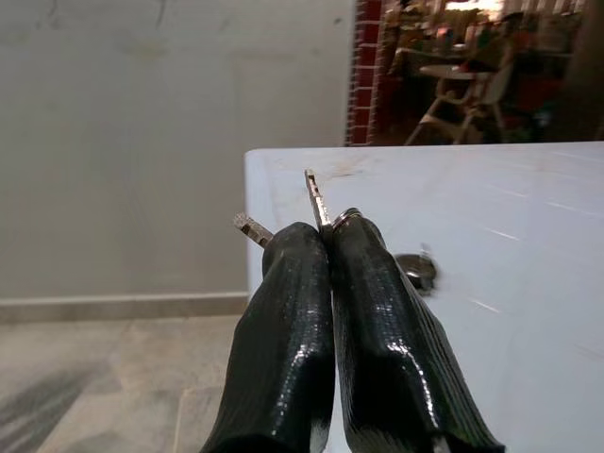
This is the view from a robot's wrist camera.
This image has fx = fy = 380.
[INFO] the spot at pixel column 513, row 407 depth from viewpoint: 0.197 m
[INFO] measured depth of the spot at pixel column 355, row 191: 0.448 m
[INFO] farther one between the spot at pixel column 343, row 21 and the keys seen at column 322, row 212: The spot at pixel column 343, row 21
[INFO] the spot at pixel column 379, row 276 distance from lens: 0.070 m
